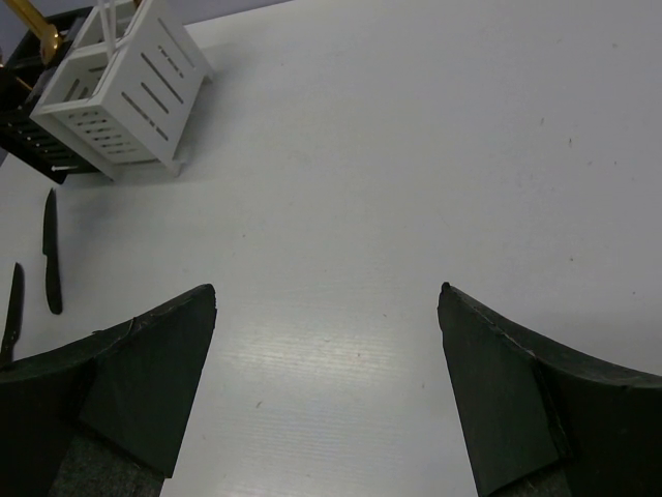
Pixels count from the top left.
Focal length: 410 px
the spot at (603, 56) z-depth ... 418 millimetres
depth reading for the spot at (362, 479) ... 312 millimetres
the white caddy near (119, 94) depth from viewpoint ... 435 millimetres
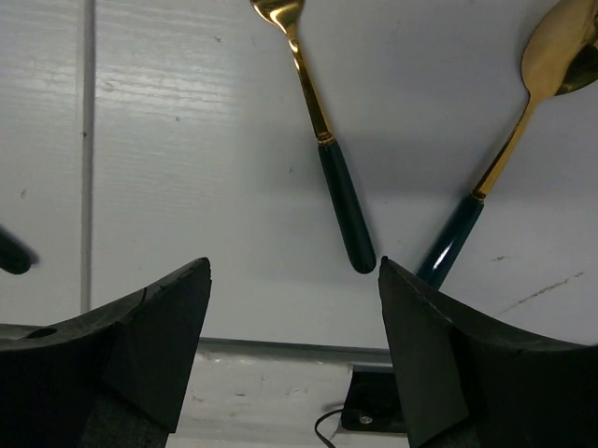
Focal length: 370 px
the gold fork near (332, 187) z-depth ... 187 millimetres
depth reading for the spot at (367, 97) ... 168 millimetres
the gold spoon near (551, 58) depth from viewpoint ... 151 millimetres
